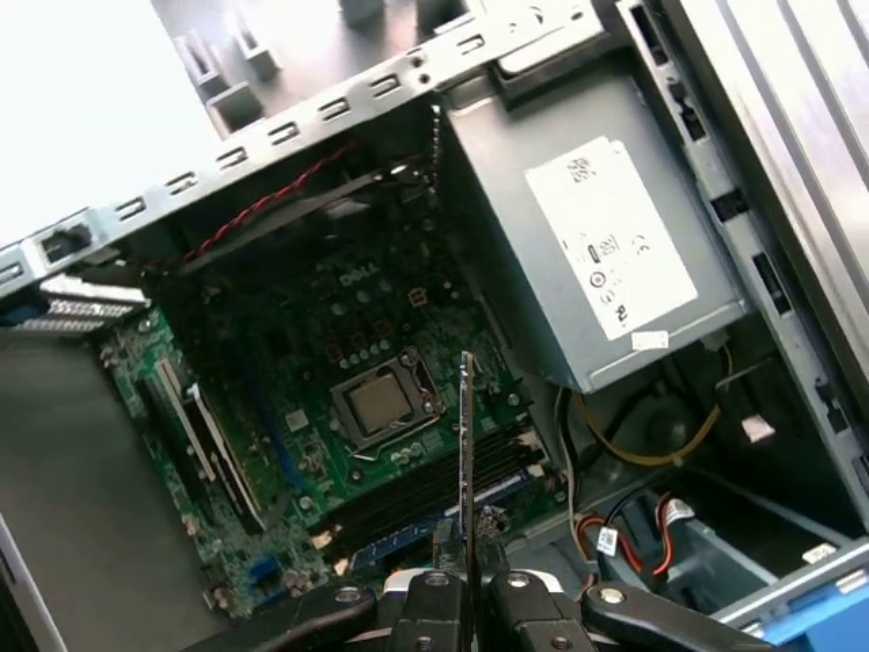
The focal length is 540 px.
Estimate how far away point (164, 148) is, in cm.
37.7
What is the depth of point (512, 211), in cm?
22.4
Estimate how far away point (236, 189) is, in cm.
21.5
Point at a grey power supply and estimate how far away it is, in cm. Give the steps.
Location: (611, 260)
Endpoints: (528, 102), (650, 360)
Size in the image = sqrt((650 - 528)^2 + (360 - 102)^2) = 285 px
True size: about 11.9 cm
Distance = focal length * true size / size in the image = 540 * 11.9 / 285 = 22.5 cm
